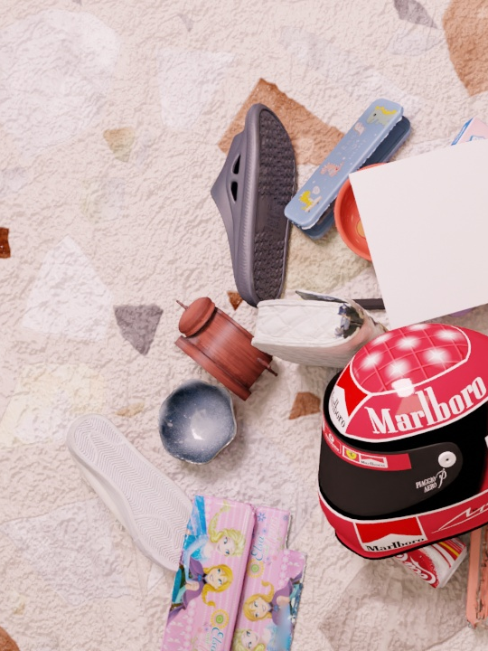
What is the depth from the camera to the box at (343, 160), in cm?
108.9
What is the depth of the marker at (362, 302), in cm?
108.9
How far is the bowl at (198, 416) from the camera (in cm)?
108.9
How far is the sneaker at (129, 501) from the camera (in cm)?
109.2
